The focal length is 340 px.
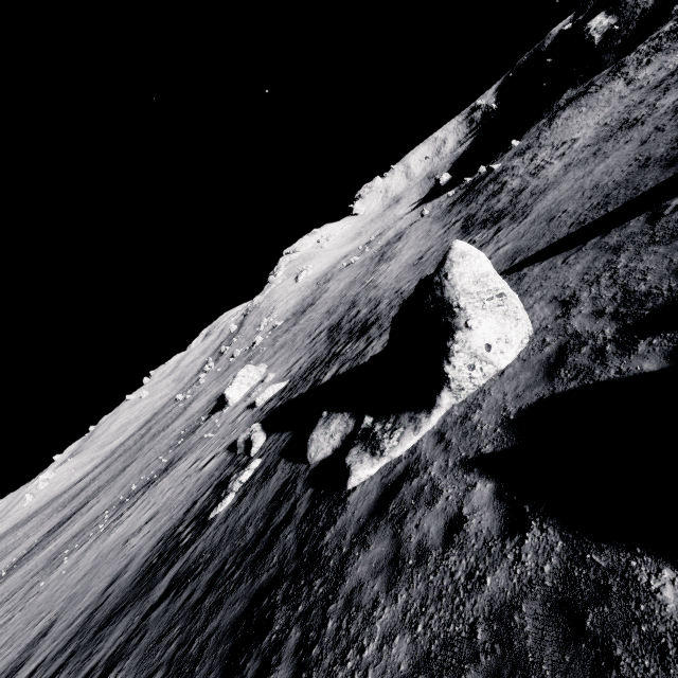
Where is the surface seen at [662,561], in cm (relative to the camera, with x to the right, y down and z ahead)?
(304, 209, 318)

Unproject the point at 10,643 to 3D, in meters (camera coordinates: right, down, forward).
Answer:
(-17.91, 16.58, 18.45)

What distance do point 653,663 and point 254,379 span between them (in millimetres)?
36762

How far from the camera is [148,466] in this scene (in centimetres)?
3650

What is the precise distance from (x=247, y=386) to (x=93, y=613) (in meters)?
23.1

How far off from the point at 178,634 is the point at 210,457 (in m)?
16.0

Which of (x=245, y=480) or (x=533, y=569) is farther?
(x=245, y=480)

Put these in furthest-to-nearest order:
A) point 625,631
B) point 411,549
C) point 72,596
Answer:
point 72,596 > point 411,549 > point 625,631

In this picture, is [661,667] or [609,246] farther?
[609,246]

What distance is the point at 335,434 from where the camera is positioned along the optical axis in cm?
1132

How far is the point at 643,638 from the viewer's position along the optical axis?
2820mm

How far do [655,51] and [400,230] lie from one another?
153 feet

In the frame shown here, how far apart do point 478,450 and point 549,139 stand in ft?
146

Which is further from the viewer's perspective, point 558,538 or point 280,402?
point 280,402

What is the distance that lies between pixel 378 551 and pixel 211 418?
34102 millimetres

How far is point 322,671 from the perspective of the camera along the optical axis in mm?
4871

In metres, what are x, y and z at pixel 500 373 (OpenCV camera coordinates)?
(3.68, 0.78, 7.73)

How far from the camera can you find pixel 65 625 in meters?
15.7

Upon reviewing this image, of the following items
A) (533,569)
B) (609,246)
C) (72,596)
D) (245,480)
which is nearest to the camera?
(533,569)

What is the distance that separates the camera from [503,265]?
14266 mm

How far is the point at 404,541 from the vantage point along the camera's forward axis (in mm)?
5715

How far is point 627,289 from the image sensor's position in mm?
6980

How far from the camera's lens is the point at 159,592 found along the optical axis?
1172 centimetres
